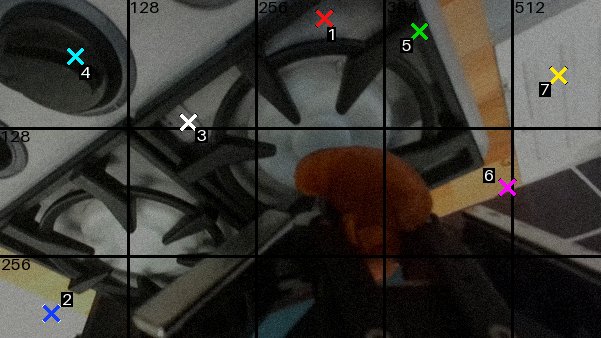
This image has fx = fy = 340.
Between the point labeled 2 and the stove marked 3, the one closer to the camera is the stove marked 3.
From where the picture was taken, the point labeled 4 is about 0.139 metres away.
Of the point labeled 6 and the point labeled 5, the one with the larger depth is the point labeled 6.
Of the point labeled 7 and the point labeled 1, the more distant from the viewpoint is the point labeled 7.
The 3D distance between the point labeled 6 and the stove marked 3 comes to 0.220 metres.
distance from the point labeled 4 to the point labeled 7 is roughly 0.239 metres
